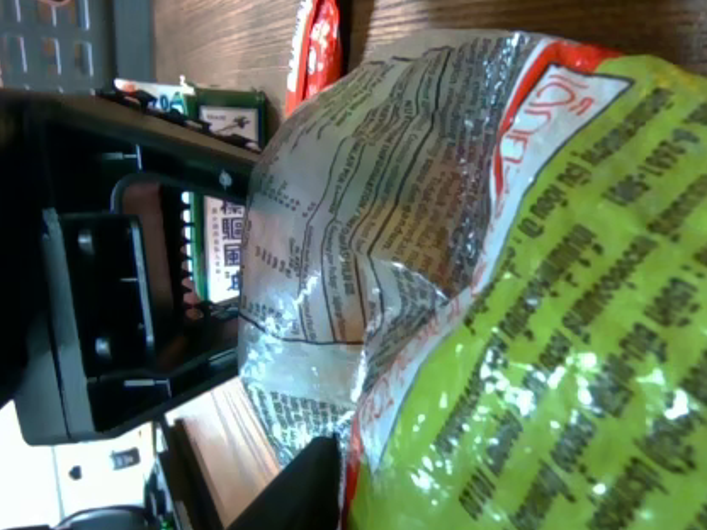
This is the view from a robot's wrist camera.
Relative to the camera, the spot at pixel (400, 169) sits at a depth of 8.9 cm.
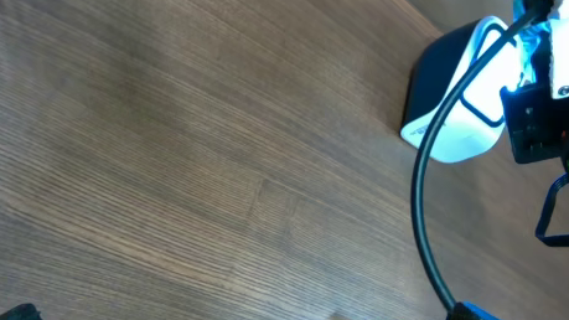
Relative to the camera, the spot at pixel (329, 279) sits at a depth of 35.0 cm.
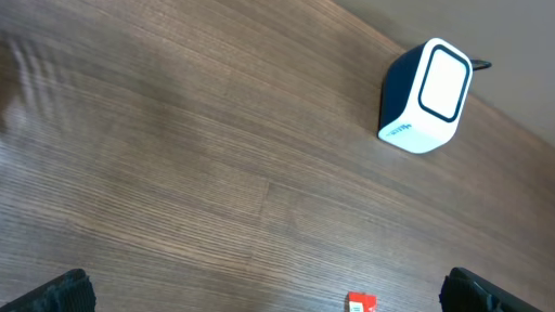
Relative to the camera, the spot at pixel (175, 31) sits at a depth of 36.3 cm.
